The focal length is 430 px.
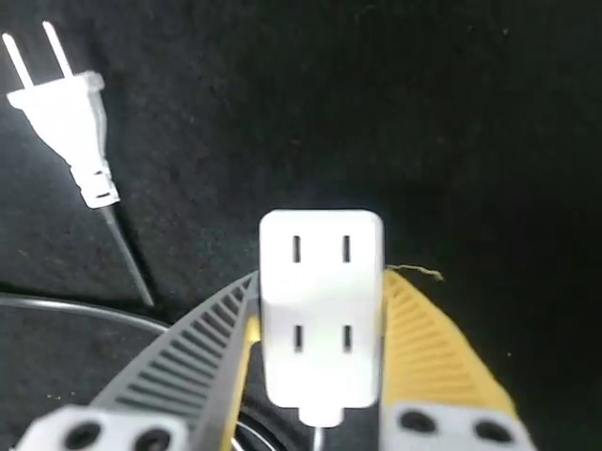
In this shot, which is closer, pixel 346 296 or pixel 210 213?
pixel 346 296

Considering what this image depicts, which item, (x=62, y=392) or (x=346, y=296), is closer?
(x=346, y=296)

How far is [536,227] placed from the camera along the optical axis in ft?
0.43

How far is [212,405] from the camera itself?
0.259ft

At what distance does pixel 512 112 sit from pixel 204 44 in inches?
3.56

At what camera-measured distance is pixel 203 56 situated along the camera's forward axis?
4.97 inches

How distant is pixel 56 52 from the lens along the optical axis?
0.12 m

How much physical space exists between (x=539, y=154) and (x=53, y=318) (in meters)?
0.17

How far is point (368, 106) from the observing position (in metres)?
0.12

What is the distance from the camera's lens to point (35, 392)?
16.6 centimetres

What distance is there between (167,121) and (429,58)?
0.260 feet

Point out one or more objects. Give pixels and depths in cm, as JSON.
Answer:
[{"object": "outlet block", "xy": [320, 310], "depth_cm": 10.9}]

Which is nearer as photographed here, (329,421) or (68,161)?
(329,421)

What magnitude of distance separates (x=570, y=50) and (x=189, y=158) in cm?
11.3

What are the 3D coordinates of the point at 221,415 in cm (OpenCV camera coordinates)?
(-1.3, 3.8, 8.3)

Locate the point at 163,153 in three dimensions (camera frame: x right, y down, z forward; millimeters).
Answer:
(-40, -21, 135)

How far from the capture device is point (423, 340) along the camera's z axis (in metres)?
0.10

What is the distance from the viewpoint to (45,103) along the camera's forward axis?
0.404 feet
